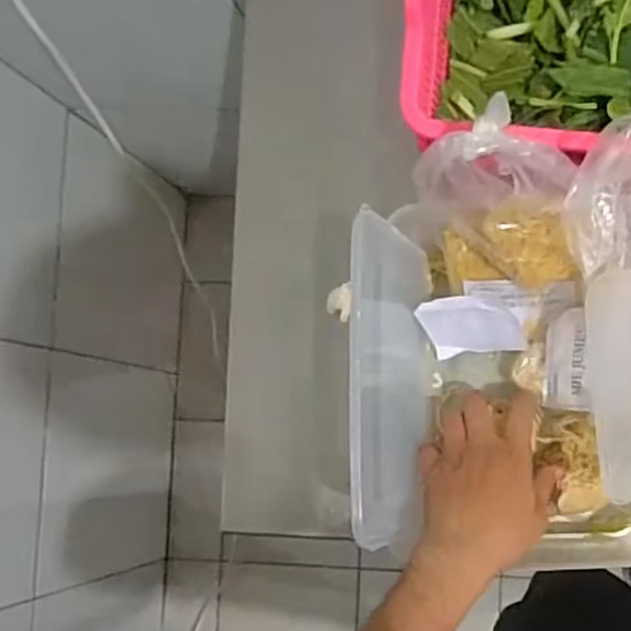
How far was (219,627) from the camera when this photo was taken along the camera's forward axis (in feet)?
4.957

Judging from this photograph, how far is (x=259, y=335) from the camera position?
28.13 inches

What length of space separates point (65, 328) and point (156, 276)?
10.15 inches

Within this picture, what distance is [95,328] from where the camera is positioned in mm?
1362

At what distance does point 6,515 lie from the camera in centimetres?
121.7

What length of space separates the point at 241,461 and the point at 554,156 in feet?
1.309

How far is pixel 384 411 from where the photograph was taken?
1.796ft

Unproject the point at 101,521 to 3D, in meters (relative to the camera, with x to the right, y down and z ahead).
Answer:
(-0.364, 0.376, 1.358)

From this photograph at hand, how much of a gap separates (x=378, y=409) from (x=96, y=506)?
0.960 metres

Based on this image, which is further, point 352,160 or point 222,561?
point 222,561

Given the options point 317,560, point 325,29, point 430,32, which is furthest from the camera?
point 317,560

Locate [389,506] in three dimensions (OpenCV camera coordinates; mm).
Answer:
(57, 147, 535)

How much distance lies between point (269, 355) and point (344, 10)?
32.5 centimetres

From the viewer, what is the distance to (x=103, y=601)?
53.68 inches

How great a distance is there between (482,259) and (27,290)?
88.8 cm

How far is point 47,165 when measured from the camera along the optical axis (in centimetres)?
128.3

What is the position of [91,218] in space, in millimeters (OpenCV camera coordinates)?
(-351, -149, 1356)

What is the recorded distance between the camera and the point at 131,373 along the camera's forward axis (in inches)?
57.16

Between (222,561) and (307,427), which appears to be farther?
(222,561)

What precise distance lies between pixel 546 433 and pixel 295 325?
10.76 inches

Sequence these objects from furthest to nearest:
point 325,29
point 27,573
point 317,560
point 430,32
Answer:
1. point 317,560
2. point 27,573
3. point 325,29
4. point 430,32

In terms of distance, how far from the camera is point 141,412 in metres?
1.505

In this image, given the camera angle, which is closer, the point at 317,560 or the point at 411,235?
the point at 411,235
